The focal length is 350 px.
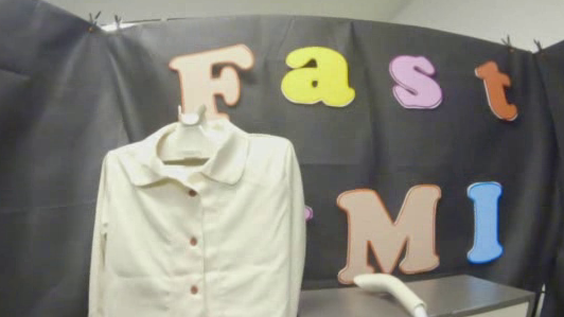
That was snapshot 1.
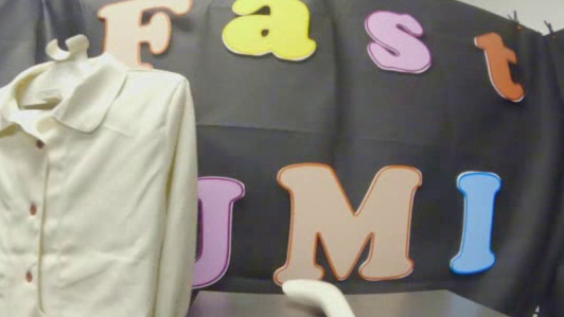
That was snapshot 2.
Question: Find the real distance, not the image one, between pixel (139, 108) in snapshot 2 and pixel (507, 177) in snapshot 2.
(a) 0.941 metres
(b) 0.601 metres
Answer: a

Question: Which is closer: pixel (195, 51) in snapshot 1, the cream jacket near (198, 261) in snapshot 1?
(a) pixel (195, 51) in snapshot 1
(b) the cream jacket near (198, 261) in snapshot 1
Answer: b

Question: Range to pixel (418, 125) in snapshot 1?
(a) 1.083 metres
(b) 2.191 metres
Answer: a

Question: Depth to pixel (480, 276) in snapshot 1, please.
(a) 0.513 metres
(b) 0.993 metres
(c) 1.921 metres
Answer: b

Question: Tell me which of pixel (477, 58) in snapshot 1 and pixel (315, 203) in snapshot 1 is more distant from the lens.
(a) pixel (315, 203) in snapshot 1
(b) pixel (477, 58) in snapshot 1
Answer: b

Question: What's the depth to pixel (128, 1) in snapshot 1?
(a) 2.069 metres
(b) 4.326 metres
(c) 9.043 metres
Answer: a

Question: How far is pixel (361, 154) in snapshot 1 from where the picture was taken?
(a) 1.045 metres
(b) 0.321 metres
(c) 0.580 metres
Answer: a

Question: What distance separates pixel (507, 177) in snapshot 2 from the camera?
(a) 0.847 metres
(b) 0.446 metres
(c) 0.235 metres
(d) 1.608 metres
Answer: a

